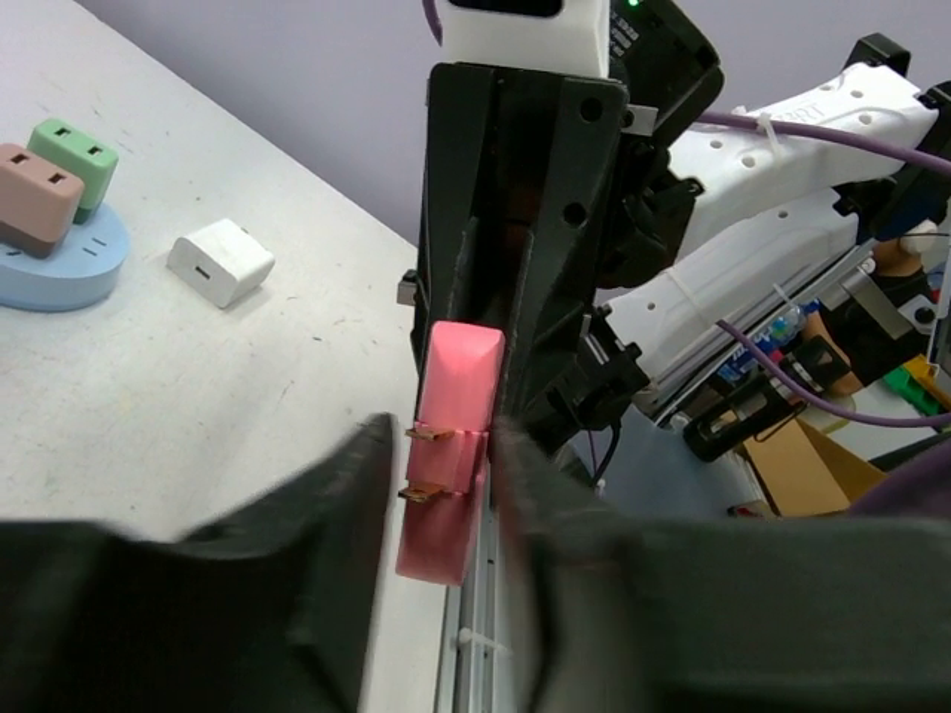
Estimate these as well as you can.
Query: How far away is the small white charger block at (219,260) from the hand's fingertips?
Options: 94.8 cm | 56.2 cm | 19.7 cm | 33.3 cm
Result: 33.3 cm
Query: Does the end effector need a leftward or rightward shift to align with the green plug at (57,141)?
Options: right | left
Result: left
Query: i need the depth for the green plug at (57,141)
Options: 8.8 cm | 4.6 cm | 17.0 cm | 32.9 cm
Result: 32.9 cm
